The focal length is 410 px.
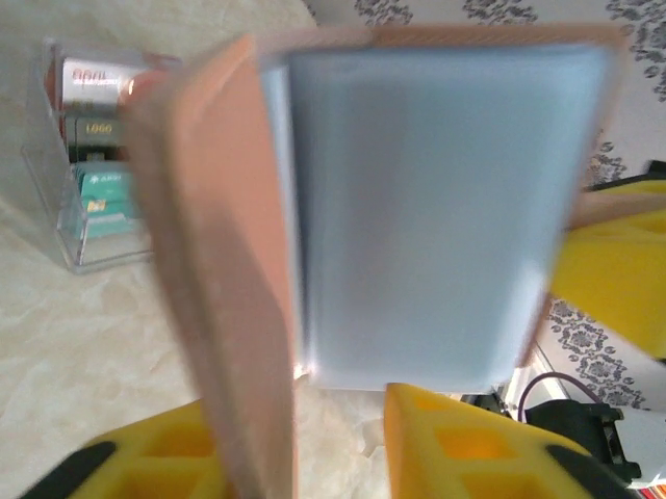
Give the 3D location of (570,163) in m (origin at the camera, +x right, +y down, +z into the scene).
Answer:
(0.055, -0.020, 0.092)

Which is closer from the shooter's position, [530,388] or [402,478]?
[402,478]

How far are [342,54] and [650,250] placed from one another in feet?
0.29

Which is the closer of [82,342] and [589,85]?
[589,85]

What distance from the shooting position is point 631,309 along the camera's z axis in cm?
10.7

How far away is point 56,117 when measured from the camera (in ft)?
0.79

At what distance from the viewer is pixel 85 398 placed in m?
0.24

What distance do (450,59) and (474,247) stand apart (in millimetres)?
45

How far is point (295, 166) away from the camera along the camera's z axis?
95 millimetres

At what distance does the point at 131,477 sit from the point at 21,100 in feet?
1.07

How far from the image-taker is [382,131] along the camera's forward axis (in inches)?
3.51

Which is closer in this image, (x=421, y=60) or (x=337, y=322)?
(x=421, y=60)

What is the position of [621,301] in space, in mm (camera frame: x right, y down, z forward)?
(79, 13, 108)

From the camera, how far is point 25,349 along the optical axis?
0.757ft

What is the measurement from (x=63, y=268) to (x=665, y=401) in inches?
32.18

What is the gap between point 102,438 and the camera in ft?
0.21

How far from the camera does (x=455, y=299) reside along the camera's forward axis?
0.362 ft
